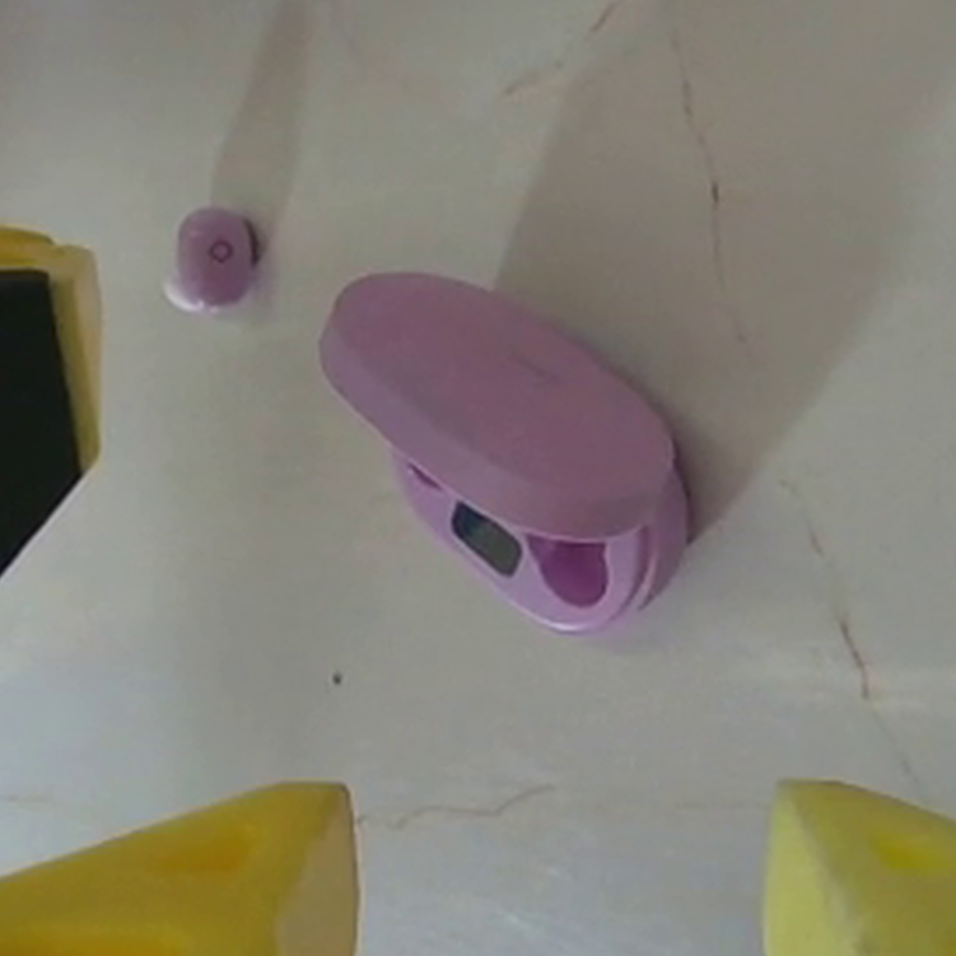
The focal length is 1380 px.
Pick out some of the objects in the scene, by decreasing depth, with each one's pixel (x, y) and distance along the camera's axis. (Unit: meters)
1. purple earbud: [215, 253], 0.285 m
2. purple earbud case: [520, 449], 0.192 m

